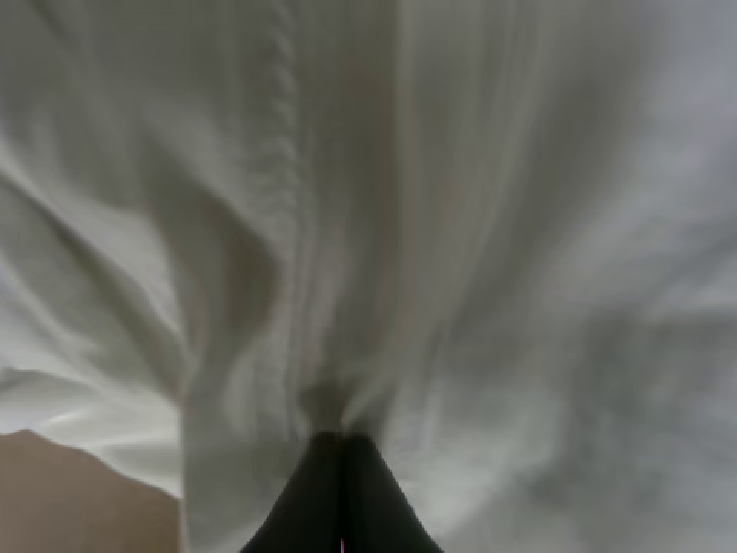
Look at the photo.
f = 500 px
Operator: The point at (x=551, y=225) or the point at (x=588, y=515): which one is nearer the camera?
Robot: The point at (x=551, y=225).
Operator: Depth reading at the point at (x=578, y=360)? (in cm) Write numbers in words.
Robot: Ten centimetres.
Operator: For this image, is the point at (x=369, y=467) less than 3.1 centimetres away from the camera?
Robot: No.
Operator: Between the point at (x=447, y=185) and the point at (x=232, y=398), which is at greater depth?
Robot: The point at (x=232, y=398).
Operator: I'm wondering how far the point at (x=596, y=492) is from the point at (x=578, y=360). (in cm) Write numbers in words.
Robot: Three centimetres.
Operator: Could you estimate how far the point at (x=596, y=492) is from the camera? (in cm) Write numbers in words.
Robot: Eleven centimetres.
